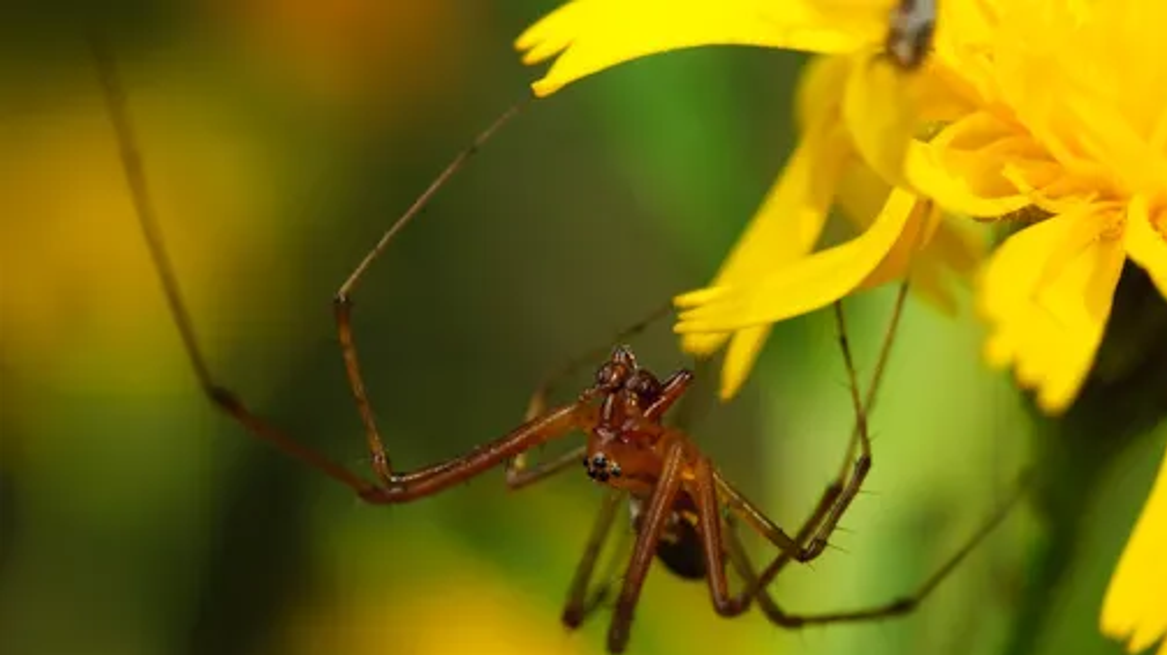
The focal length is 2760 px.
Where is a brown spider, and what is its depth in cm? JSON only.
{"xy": [612, 450], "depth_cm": 7.9}
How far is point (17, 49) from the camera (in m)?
0.108
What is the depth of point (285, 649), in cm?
10.1
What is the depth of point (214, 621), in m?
0.101
